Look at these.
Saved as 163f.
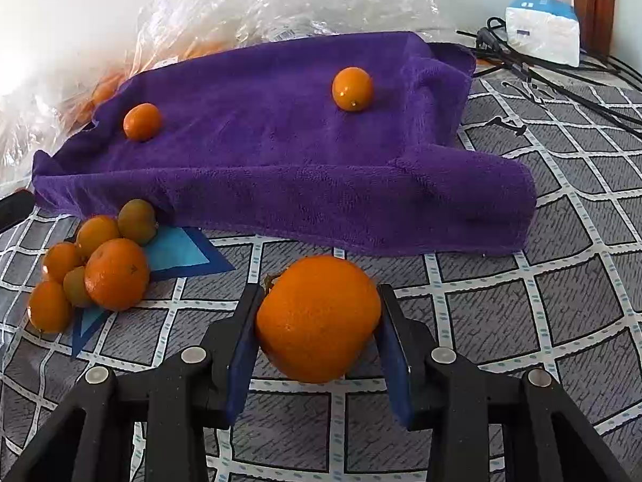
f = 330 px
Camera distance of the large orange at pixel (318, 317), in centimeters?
9.0 cm
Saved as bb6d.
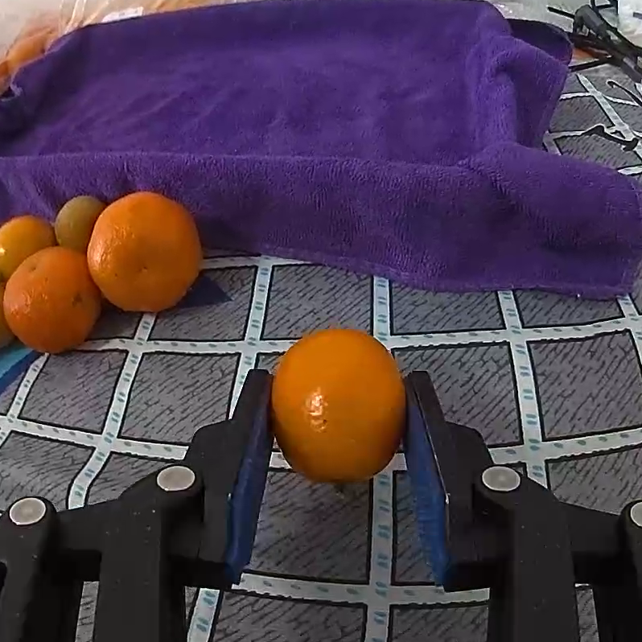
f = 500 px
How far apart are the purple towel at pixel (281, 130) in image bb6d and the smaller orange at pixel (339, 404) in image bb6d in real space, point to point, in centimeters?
17.5 cm
